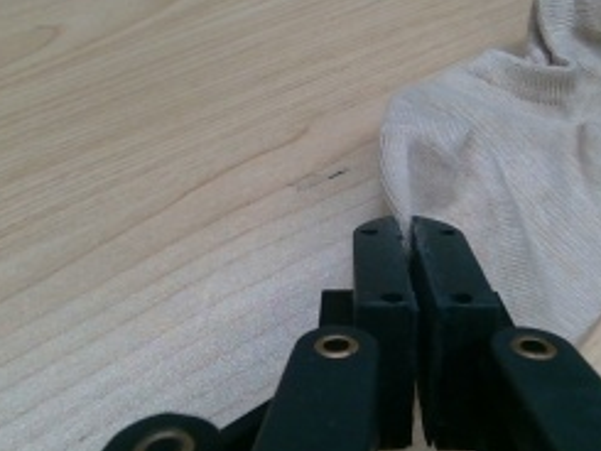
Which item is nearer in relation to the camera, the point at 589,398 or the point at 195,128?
the point at 589,398

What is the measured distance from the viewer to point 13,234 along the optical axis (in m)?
0.153

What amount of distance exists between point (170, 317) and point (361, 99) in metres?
0.099

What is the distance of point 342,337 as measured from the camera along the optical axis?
0.074m

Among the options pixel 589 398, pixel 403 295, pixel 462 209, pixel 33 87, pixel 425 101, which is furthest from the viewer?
pixel 33 87

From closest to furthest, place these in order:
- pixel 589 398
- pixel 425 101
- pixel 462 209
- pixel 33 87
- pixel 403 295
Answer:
pixel 589 398
pixel 403 295
pixel 462 209
pixel 425 101
pixel 33 87

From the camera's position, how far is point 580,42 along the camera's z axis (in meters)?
0.176

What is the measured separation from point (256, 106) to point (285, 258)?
0.062 meters

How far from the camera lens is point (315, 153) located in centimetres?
17.1

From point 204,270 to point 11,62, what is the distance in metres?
0.112

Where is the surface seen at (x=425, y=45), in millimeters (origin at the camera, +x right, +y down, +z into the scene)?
(49, -70, 204)

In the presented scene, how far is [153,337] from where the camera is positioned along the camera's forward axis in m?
0.135

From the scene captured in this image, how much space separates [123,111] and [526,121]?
13.2 cm

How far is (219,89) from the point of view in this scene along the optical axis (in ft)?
0.616

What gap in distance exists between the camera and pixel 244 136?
0.175 metres

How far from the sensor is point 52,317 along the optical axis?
0.138 metres

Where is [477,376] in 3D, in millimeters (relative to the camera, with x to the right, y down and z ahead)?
(26, 22, 75)

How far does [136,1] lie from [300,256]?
13.5 centimetres

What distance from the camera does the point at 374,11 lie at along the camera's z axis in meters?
0.217

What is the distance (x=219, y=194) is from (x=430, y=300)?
0.308ft

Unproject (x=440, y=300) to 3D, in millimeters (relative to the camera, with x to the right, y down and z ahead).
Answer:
(21, 11, 77)

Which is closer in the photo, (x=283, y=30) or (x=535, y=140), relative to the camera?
(x=535, y=140)

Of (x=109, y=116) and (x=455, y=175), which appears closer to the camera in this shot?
(x=455, y=175)
